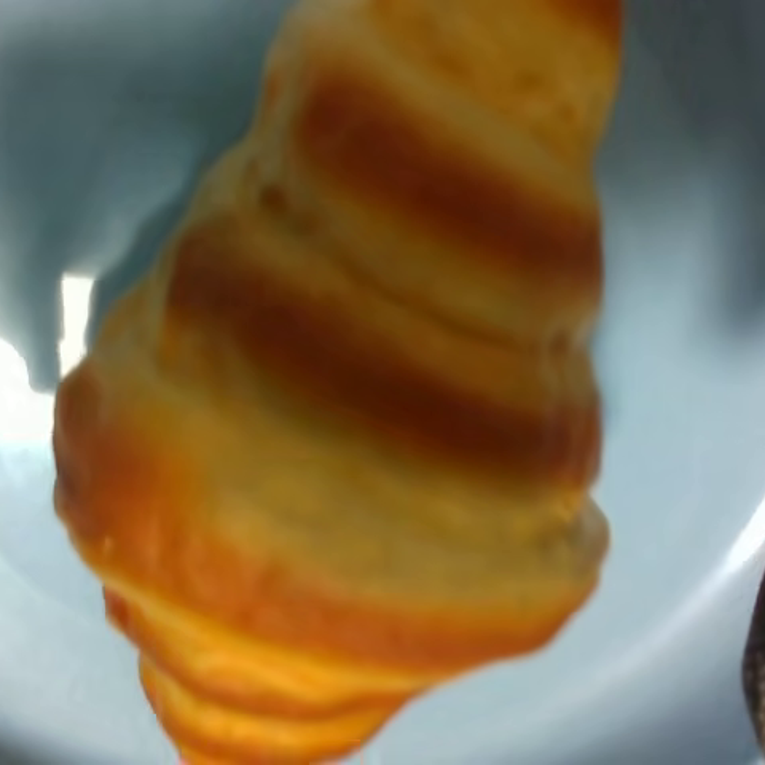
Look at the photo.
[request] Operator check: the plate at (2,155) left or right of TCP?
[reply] Left
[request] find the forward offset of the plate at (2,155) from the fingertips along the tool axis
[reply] 40 millimetres
